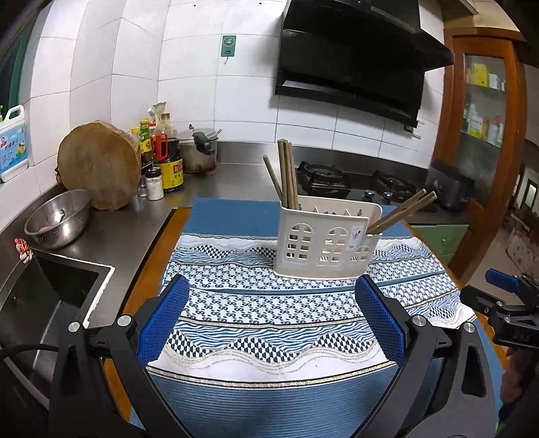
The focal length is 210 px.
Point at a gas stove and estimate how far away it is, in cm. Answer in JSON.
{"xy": [356, 181], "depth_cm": 101.9}
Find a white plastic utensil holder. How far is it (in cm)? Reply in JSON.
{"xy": [325, 243], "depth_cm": 34.5}
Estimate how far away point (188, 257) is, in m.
0.40
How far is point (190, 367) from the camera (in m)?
0.21
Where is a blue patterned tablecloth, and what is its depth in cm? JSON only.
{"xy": [290, 303], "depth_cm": 33.7}
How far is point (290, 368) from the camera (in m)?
0.23
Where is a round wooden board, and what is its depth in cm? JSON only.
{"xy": [99, 164], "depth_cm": 47.1}
